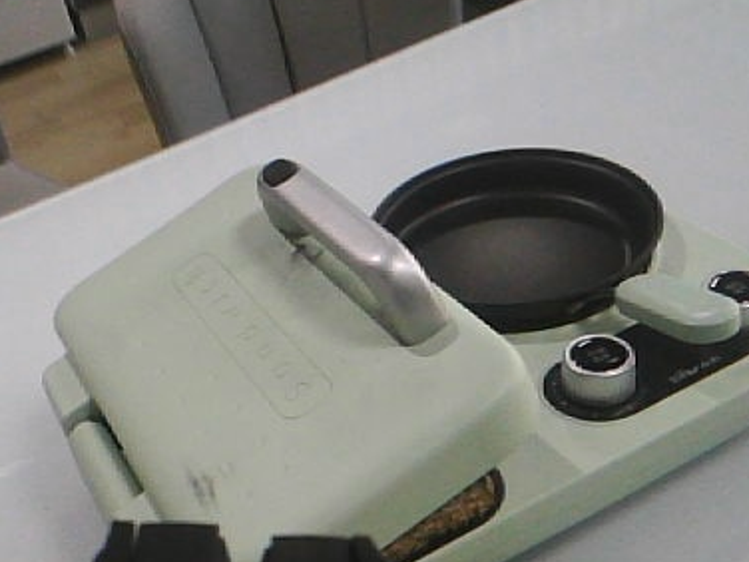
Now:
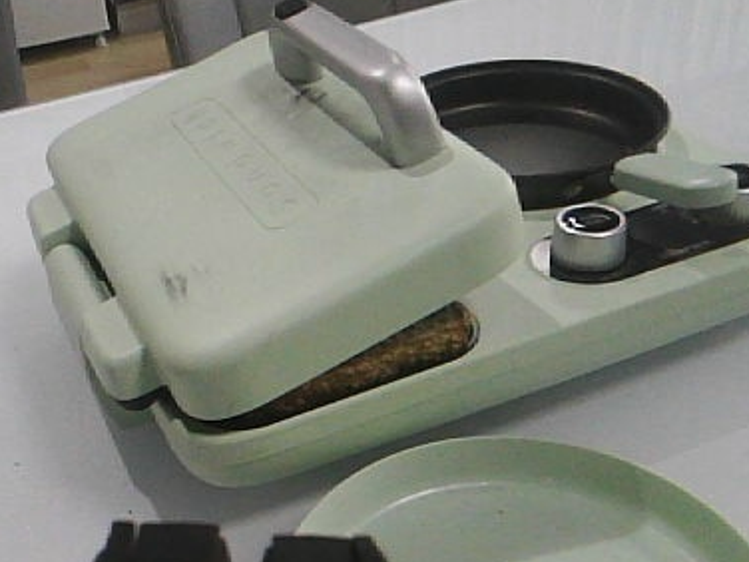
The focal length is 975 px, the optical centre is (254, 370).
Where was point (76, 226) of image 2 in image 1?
[94, 403]
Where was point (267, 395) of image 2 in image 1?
out of view
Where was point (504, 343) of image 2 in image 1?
[530, 499]
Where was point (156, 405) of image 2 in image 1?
out of view
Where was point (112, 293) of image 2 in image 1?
[141, 488]
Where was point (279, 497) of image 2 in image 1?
out of view
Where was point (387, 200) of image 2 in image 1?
[400, 384]
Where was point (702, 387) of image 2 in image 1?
[724, 498]
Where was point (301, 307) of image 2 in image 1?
[331, 512]
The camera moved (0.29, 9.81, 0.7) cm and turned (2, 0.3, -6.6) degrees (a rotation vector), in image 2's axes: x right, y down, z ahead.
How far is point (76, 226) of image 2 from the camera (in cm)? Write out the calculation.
Match in image 1: (94, 403)
Lens distortion: small
Corrected for the turn = (94, 403) rotated by (-2, -0.3, 6.6) degrees = (84, 418)
Disparity in y = 418 - 226 = 192 px
Pixels from centre = 418 - 370 = 48 px
Depth = (focal length · move down - pixels from centre · move ahead) / disparity = (975 · 9.81 - 48 · 0.7) / 192 = (9564.75 - 33.6) / 192 = 9531.15 / 192 = 49.6 cm
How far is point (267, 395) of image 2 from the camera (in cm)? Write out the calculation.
Match in image 1: out of view, so can't triangulate
Estimated depth ≈ 39.1 cm
